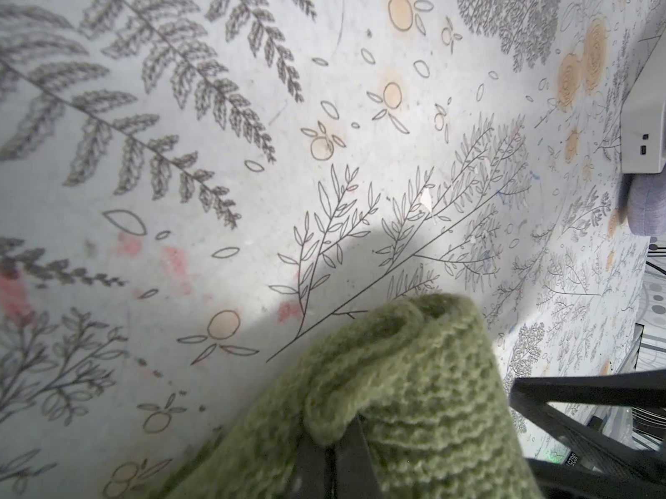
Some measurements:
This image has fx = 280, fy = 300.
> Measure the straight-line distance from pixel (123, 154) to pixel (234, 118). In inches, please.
Straight line: 1.0 in.
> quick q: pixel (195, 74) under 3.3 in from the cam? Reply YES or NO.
YES.
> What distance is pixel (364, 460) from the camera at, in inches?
Approximately 2.6 in.
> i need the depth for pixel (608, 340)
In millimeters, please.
Somewhere near 329 mm.
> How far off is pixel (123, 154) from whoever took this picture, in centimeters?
About 6.0 cm.
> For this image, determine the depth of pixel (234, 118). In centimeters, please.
7.1 cm from the camera.
